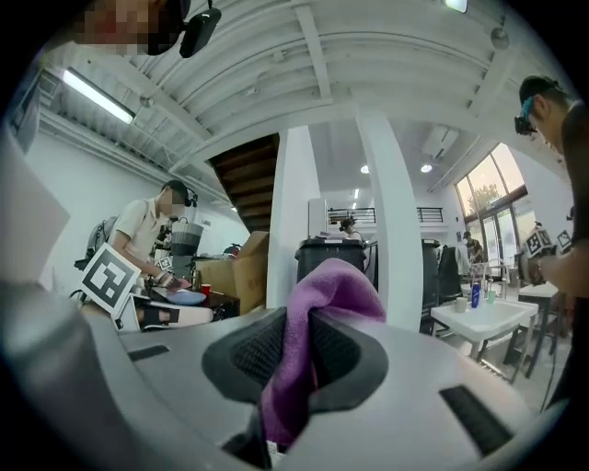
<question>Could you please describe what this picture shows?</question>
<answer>A wide fisheye view from a gripper shows its jaws holding a piece of fabric in a bright, white-walled workspace where several people are busy.</answer>
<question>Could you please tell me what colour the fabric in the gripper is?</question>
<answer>The fabric in the gripper is purple.</answer>
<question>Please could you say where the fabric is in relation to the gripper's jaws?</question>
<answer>Between the gripper's jaws</answer>
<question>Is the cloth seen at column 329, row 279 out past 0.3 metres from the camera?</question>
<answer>No</answer>
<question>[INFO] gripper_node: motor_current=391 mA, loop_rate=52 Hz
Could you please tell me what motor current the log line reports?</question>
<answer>The log line reports a motor current of 391 mA.</answer>
